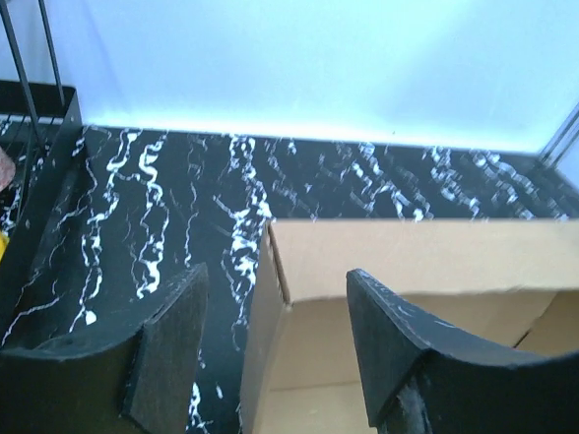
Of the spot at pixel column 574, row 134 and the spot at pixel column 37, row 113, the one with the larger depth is the spot at pixel column 574, row 134.
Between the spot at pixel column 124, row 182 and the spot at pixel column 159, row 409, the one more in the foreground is the spot at pixel column 159, row 409.
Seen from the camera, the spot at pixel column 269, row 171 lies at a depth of 56 cm.
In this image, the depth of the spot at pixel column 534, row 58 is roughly 66 cm.
